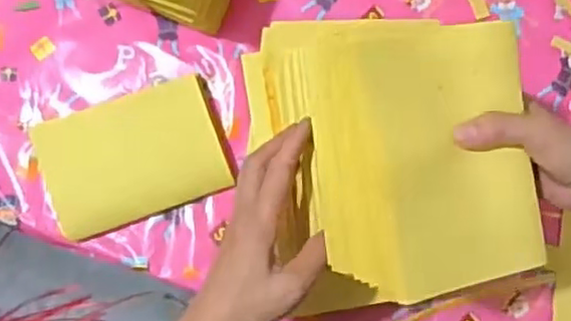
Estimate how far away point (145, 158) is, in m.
0.616
